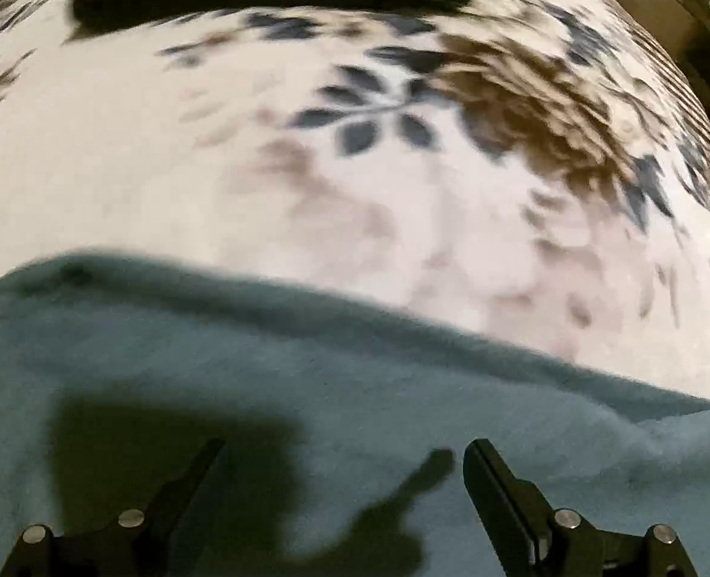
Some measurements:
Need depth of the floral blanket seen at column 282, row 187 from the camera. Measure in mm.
184

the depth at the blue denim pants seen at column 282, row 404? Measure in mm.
149

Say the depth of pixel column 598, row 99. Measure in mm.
248

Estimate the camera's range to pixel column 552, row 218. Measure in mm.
199

